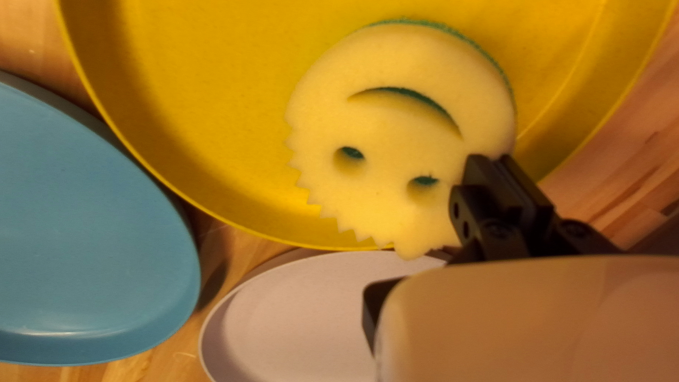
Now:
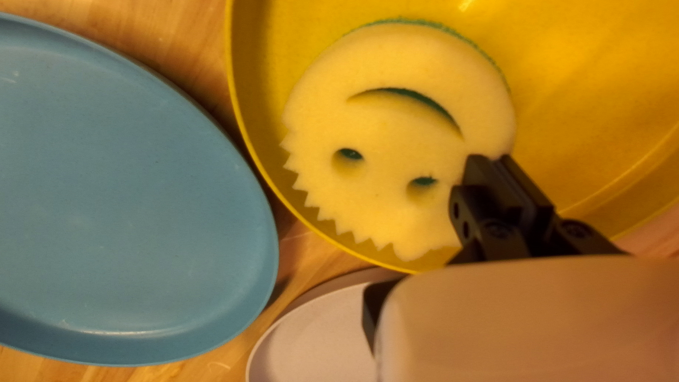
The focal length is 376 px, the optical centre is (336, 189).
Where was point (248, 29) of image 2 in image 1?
[103, 33]
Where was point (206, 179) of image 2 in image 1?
[116, 181]
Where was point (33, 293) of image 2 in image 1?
out of view
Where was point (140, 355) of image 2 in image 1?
[99, 352]
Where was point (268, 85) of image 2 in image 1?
[145, 85]
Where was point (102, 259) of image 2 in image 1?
[42, 266]
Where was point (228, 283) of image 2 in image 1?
[168, 277]
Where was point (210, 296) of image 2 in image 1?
[154, 291]
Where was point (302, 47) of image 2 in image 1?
[168, 44]
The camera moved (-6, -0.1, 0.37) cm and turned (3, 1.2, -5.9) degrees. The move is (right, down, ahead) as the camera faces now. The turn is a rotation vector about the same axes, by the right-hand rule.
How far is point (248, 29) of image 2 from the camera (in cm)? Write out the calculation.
Same point in image 1: (103, 33)
Lens distortion: small
Corrected for the turn = (103, 33) rotated by (-3, -1.2, 5.9) degrees = (113, 31)
Shift in x = 113 - 248 = -135 px
Pixels from centre = 113 - 336 = -223 px
Depth = (focal length * move right - pixels from centre * move ahead) / shift = (376 * (-6) - (-223) * 0.37) / (-135) = (-2256 - (-82.51)) / (-135) = -2173.49 / (-135) = 16.1 cm
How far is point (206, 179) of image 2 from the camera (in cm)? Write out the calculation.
Same point in image 1: (116, 181)
Lens distortion: small
Corrected for the turn = (116, 181) rotated by (-3, -1.2, 5.9) degrees = (107, 177)
Shift in x = 107 - 206 = -99 px
Pixels from centre = 107 - 336 = -229 px
Depth = (focal length * move right - pixels from centre * move ahead) / shift = (376 * (-6) - (-229) * 0.37) / (-99) = (-2256 - (-84.73)) / (-99) = -2171.27 / (-99) = 21.9 cm
